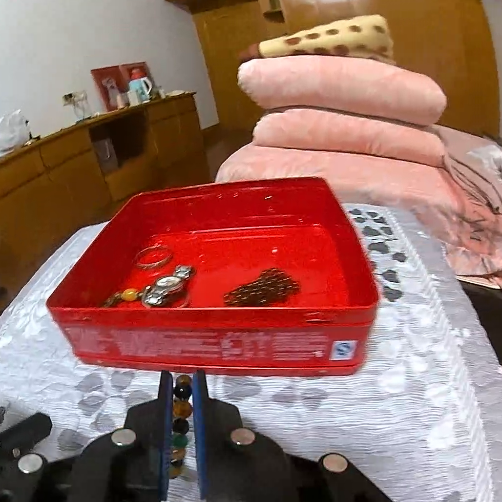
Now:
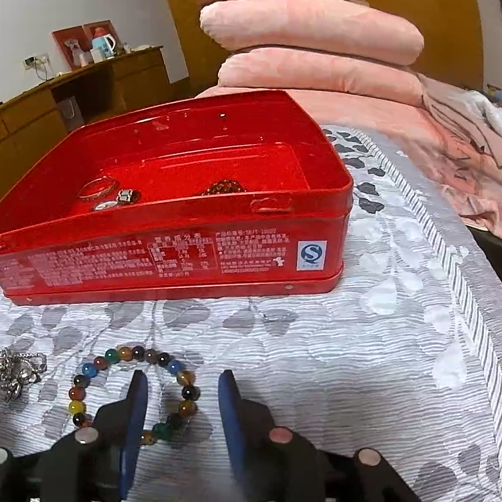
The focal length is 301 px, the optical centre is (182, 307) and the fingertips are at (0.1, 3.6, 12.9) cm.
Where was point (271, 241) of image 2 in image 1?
[315, 340]
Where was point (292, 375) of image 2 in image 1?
[321, 439]
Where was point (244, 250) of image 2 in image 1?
[293, 346]
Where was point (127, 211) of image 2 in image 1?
[207, 312]
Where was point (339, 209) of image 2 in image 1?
[368, 319]
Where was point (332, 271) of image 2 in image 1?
[357, 360]
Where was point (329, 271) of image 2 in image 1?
[355, 360]
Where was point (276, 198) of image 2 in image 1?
[322, 312]
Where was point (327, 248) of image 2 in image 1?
[356, 345]
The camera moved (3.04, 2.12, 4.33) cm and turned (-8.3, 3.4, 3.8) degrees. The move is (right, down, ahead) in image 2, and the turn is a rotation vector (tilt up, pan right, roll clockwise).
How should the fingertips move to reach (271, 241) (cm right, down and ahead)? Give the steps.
Match in image 1: (315, 340)
Lens distortion: too large to triangulate
Depth by eye ~ 13.7 cm
Right of the camera ~ 4.3 cm
Down from the camera ~ -3.2 cm
From the fingertips = (right, down, depth) - fingertips = (4.3, -3.2, 13.7) - (0.1, 3.6, 12.9) = (4.2, -6.8, 0.8) cm
Between the fingers? no
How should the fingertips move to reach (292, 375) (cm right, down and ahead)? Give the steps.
Match in image 1: (321, 439)
Lens distortion: too large to triangulate
Depth by eye ~ 13.4 cm
Right of the camera ~ 5.2 cm
Down from the camera ~ 3.2 cm
From the fingertips = (right, down, depth) - fingertips = (5.2, 3.2, 13.4) - (0.1, 3.6, 12.9) = (5.1, -0.4, 0.5) cm
Between the fingers? no
